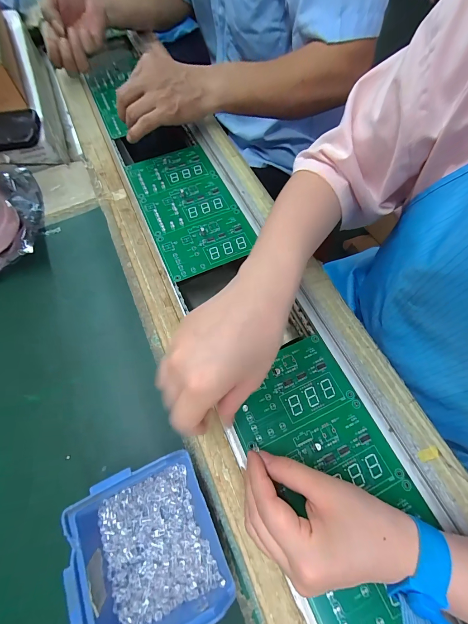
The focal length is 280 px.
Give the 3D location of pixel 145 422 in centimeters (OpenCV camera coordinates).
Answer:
(-8.9, 11.1, 27.6)

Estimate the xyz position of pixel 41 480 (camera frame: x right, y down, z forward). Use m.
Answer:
(-0.174, 0.153, 0.249)

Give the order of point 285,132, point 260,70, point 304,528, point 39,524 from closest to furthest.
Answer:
point 304,528, point 39,524, point 260,70, point 285,132

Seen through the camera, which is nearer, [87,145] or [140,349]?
[140,349]

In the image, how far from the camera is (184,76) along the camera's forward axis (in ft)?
1.240

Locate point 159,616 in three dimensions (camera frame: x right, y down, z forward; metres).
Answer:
(-0.053, 0.216, 0.195)

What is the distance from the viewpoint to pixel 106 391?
0.935 feet

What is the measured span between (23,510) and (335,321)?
1.131 ft

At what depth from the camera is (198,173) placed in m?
0.421

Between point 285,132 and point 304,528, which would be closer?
point 304,528

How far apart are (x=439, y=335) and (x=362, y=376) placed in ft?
0.255

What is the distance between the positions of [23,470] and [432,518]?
1.200 ft

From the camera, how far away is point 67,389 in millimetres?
282

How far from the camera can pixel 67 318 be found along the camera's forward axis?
0.313 meters

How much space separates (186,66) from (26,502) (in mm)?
545

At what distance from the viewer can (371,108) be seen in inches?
9.53

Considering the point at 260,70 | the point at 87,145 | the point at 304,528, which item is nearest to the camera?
the point at 304,528

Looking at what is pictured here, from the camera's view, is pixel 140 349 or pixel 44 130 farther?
pixel 44 130

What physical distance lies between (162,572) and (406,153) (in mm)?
387

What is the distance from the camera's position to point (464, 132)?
0.194m

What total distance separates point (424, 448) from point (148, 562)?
0.254 m

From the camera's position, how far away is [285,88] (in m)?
0.399

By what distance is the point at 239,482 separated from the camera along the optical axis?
0.803 ft
